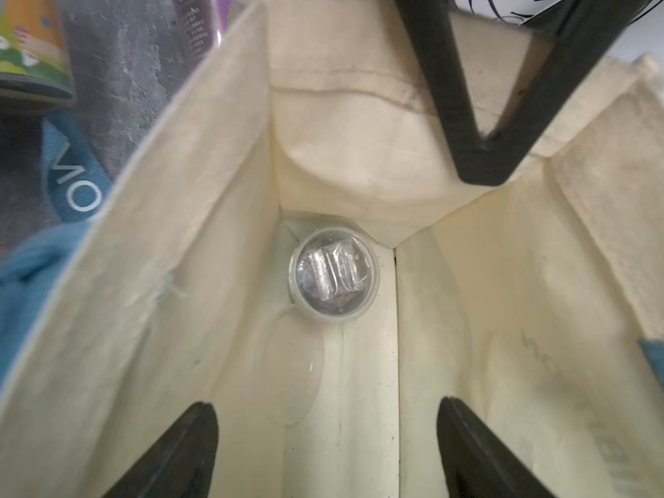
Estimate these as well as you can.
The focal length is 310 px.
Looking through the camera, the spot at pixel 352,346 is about 0.282 m away.
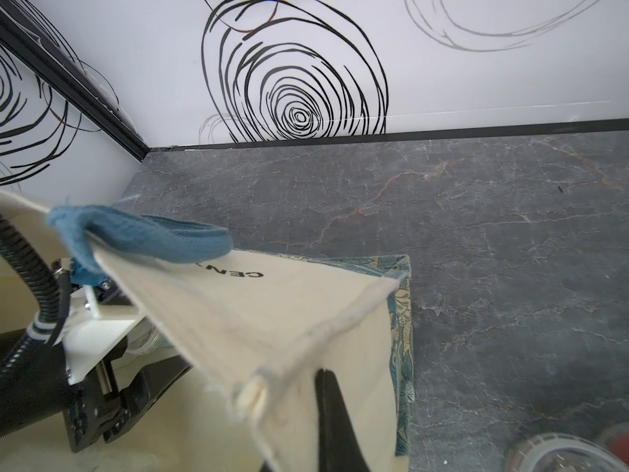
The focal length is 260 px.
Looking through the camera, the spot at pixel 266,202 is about 0.419 m away.
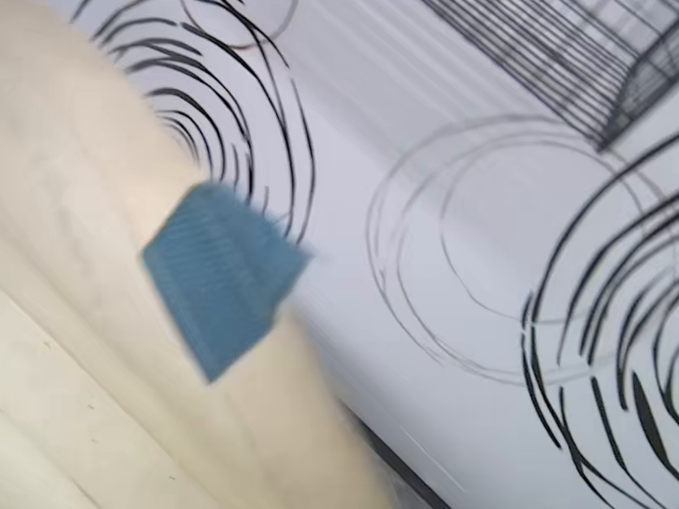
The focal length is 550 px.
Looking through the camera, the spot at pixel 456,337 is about 0.476 m away.
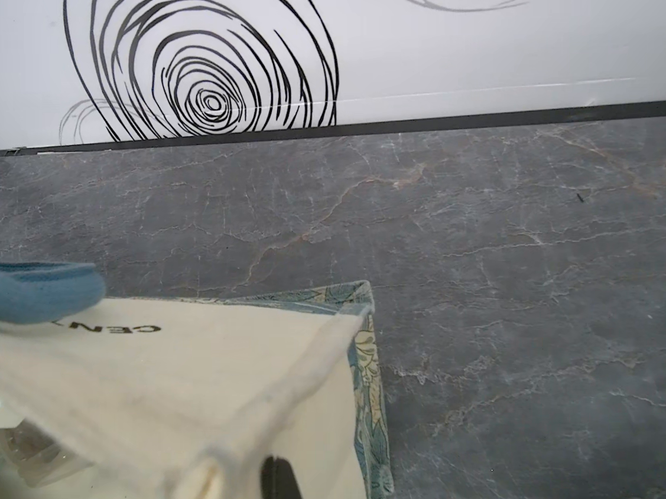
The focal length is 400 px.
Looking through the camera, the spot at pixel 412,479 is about 0.269 m away.
